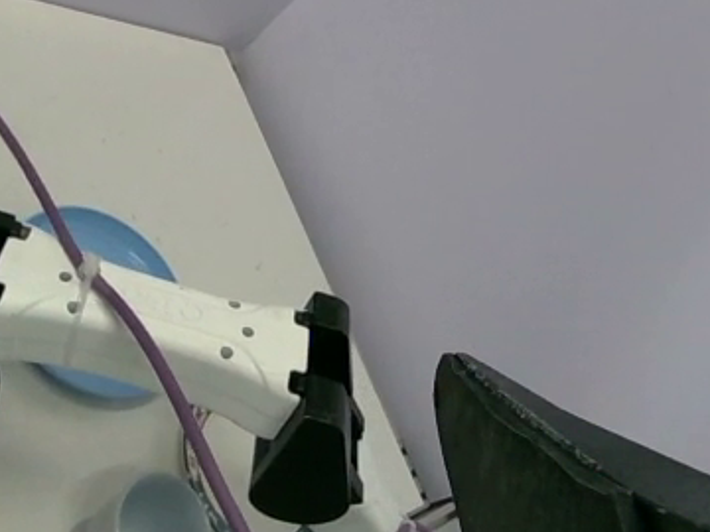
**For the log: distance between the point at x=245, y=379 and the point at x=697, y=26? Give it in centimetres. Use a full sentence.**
The distance separating the point at x=245, y=379 and the point at x=697, y=26 is roughly 64.9cm.

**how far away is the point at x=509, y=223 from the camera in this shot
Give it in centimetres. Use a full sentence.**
Seen from the camera, the point at x=509, y=223 lies at a depth of 94.5cm.

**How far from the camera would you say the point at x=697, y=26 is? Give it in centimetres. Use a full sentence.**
The point at x=697, y=26 appears at a camera distance of 83.0cm.

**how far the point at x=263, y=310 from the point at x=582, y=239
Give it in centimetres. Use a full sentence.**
Taking depth into account, the point at x=263, y=310 and the point at x=582, y=239 are 55.1cm apart.

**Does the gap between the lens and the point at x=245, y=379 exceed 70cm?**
No.

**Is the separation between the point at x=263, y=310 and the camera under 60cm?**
Yes.

